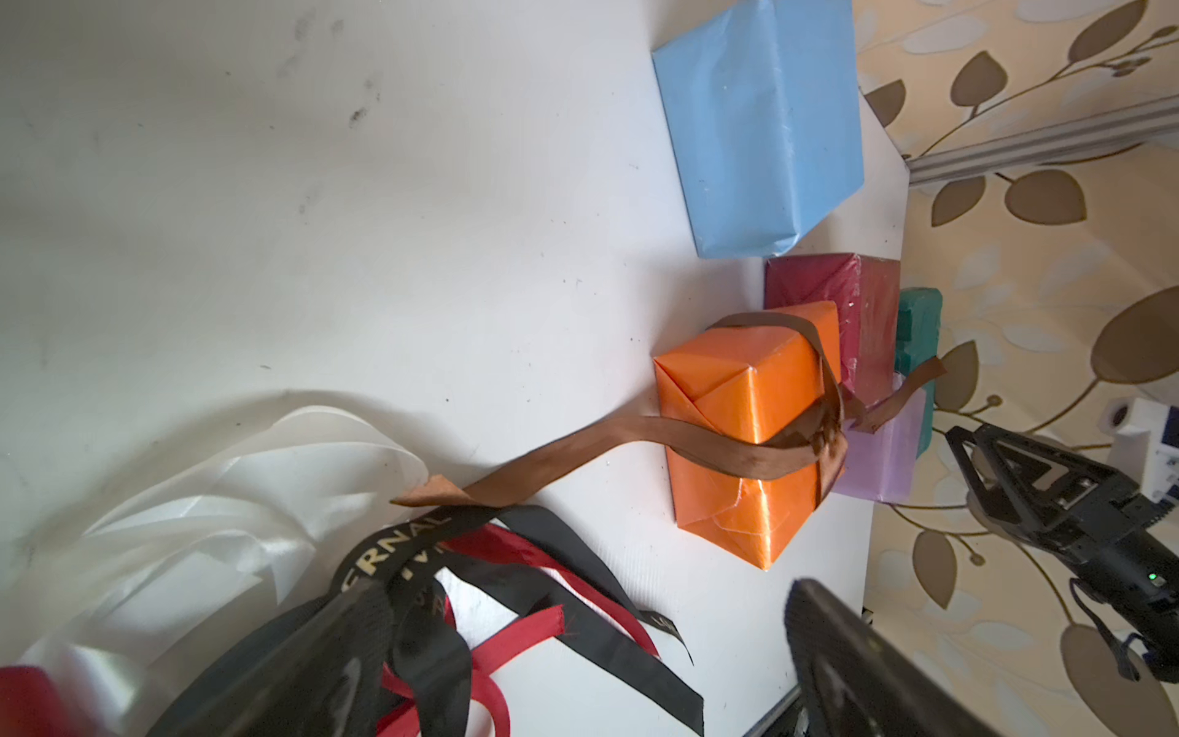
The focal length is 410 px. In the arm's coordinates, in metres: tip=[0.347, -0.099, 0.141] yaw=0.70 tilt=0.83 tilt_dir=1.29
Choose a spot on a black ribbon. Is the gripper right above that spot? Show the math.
Black ribbon: at (409, 542)
Spot straight below the gripper: (404, 477)
Error right in the image: about -0.009 m
Error up in the image: about -0.015 m
Image right, in the arm's axes = (cos(yaw), sin(yaw)) = (cos(0.70), sin(0.70)) = (0.765, 0.644)
Image up, in the arm's axes = (-sin(yaw), cos(yaw)) = (-0.644, 0.765)
Move = error right * image right + error up * image up = -0.009 * (0.765, 0.644) + (-0.015) * (-0.644, 0.765) = (0.003, -0.017) m
Goal = tip + move = (0.347, -0.099) + (0.003, -0.017) = (0.350, -0.116) m
Length of the move = sqrt(0.003^2 + (-0.017)^2) = 0.017 m
Lined up (within 0.02 m)? 0.017 < 0.02, so yes
